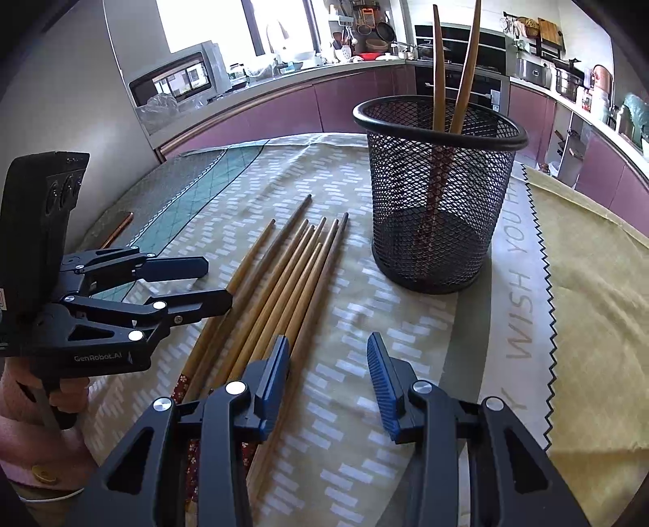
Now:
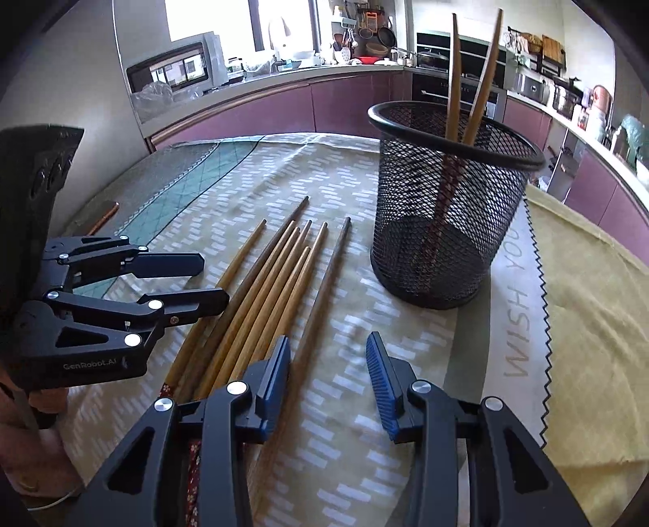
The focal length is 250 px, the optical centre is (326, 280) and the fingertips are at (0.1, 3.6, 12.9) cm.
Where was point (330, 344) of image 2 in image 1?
[333, 331]
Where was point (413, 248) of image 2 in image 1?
[409, 237]
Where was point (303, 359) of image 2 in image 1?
[305, 348]
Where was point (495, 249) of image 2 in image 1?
[491, 231]
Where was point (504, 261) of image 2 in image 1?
[506, 245]
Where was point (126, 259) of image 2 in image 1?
[136, 265]
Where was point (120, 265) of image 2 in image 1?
[132, 271]
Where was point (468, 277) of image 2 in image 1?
[467, 261]
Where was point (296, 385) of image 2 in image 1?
[301, 370]
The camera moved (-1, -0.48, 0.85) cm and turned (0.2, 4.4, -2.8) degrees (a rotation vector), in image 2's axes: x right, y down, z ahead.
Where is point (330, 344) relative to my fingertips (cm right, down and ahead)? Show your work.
In image 1: (333, 331)
Lens distortion: small
Without the rotation = (333, 331) rotated by (-0.2, -4.4, 2.8) degrees = (311, 332)
Shift in x = 311 - 330 = -19 px
Pixels from centre = 311 - 326 = -15 px
Depth = (focal length · move right - pixels from centre · move ahead) / shift = (250 · (-1) - (-15) · 0.85) / (-19) = (-250 - (-12.75)) / (-19) = -237.25 / (-19) = 12.5 cm
Right of the camera = (x - centre x) · depth / focal length = (330 - 326) · 12.5 / 250 = 0.2 cm
Down from the camera = (y - centre y) · depth / focal length = (344 - 280) · 12.5 / 250 = 3.2 cm
From the fingertips = (right, down, depth) - fingertips = (0.2, 3.2, 12.5) - (0.1, 3.6, 12.9) = (0.1, -0.4, -0.4) cm
Would closing now pinch that exact spot? yes
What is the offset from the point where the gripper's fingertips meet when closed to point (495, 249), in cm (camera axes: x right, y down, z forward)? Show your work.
In image 1: (491, 231)
Lens distortion: too large to triangulate
Estimated depth ≈ 11.0 cm
Right of the camera ≈ 9.0 cm
Down from the camera ≈ -1.7 cm
From the fingertips = (right, down, depth) - fingertips = (9.0, -1.7, 11.0) - (0.1, 3.6, 12.9) = (8.9, -5.3, -1.9) cm
Would closing now pinch that exact spot? no
